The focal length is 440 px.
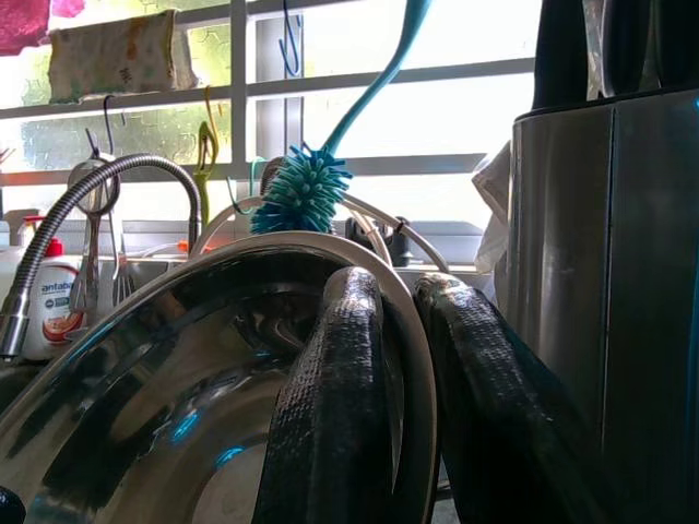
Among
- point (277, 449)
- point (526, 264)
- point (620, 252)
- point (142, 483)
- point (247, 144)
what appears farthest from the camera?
point (247, 144)

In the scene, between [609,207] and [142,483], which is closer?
[142,483]

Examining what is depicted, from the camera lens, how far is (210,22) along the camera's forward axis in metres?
0.59

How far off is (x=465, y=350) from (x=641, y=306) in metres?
0.16

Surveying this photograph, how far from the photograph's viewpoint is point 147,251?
65.8cm

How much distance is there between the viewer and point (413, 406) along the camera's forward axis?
79mm

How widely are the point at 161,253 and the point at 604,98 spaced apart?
23.79 inches

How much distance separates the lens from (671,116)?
0.18m

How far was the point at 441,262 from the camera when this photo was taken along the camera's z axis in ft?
1.23

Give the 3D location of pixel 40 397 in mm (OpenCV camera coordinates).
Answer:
(-113, 52, 157)

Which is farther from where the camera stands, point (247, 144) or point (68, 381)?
point (247, 144)

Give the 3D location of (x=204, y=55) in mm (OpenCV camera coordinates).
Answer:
(-205, -286, 612)

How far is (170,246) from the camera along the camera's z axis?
65.9 cm

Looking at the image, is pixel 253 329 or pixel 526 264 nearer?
pixel 253 329

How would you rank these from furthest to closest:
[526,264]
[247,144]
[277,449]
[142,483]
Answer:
[247,144]
[526,264]
[142,483]
[277,449]

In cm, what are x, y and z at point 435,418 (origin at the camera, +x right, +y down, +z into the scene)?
(1.5, 2.9, 7.6)

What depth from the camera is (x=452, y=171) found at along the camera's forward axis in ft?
1.65

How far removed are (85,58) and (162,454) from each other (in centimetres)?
68.5

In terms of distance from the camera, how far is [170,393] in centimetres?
17.3

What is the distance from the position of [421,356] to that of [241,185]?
54.7cm

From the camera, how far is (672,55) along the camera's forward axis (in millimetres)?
233

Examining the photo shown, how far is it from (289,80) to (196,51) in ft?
0.54

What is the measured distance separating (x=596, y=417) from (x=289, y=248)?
160 millimetres
